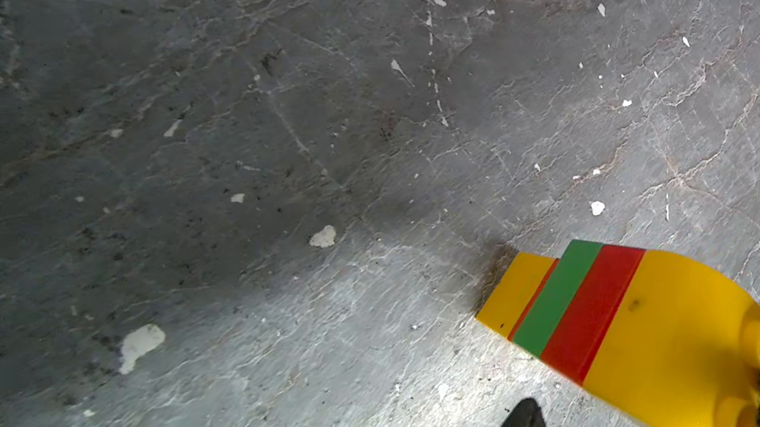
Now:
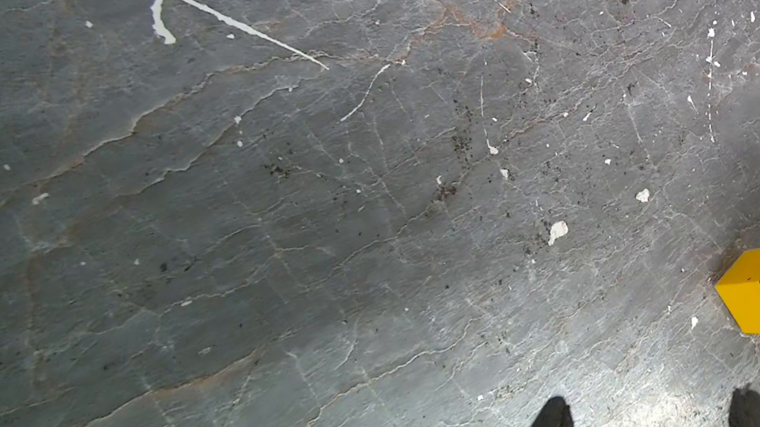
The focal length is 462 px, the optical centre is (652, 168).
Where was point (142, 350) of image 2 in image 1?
out of view
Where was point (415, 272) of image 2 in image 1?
out of view
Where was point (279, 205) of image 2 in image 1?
out of view
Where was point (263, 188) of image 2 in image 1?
out of view
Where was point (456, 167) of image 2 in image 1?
out of view
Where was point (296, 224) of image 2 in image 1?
out of view
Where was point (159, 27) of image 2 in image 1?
out of view
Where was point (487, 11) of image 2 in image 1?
out of view
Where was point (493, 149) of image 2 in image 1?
out of view
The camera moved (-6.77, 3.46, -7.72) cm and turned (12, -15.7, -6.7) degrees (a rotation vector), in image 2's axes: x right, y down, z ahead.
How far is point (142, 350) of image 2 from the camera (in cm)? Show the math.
In image 1: out of view, so can't triangulate
Estimated depth ≈ 17.1 cm
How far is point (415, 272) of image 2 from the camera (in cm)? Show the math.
In image 1: out of view, so can't triangulate
Estimated depth ≈ 21.0 cm
